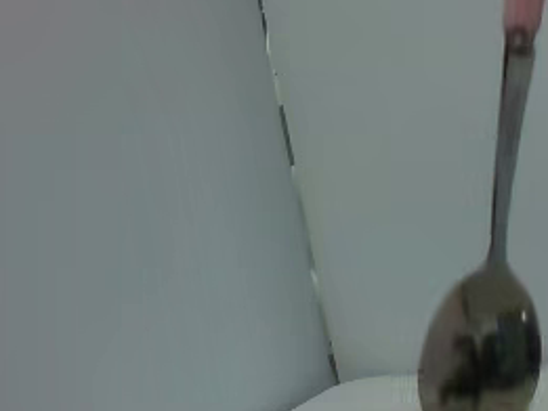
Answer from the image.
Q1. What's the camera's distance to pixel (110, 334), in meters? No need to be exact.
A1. 0.72 meters.

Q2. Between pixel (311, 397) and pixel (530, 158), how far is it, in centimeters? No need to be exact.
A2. I'd say 23 centimeters.

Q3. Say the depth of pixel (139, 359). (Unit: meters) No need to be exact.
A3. Maybe 0.74 meters.

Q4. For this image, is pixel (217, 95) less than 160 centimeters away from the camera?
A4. Yep.

